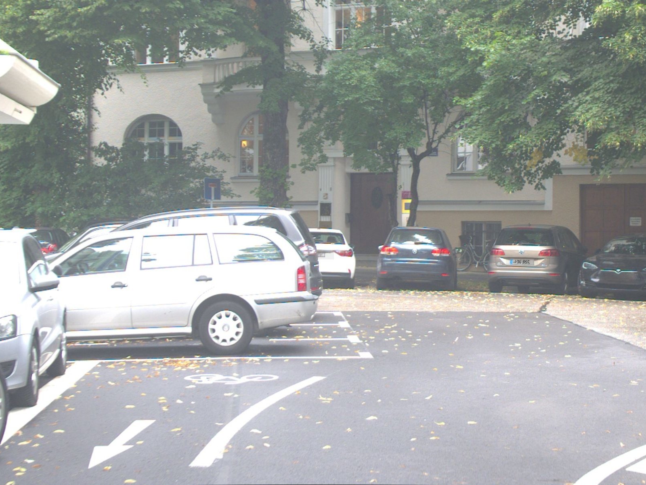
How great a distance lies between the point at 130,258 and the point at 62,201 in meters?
24.1

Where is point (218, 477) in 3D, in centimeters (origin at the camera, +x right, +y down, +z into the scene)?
(-61, 135, 804)

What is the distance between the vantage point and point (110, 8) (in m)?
30.6

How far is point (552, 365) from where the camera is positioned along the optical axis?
1455 centimetres

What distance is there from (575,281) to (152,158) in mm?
13333

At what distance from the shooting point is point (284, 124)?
37197 millimetres

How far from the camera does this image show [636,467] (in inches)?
336

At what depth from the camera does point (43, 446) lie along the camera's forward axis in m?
9.10

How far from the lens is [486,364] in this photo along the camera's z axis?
14612 mm

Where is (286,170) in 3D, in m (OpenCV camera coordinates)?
(-0.99, -1.92, 37.26)

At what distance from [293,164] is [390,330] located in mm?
18870

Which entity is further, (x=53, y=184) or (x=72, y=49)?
(x=53, y=184)

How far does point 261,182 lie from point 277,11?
896 cm

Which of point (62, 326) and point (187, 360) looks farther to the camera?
point (187, 360)

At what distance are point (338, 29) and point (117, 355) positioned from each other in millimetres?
28165

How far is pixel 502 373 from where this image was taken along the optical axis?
1377 cm

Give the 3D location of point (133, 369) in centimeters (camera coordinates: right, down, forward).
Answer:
(-210, 140, 1532)

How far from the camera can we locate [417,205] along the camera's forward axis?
42064 mm

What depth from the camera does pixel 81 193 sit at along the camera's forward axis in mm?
38871

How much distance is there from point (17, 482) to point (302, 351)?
812 cm

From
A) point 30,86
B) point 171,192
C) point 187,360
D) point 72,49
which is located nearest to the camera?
point 187,360

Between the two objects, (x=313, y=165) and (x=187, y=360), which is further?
(x=313, y=165)

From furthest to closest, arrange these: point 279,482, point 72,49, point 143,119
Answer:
point 143,119
point 72,49
point 279,482
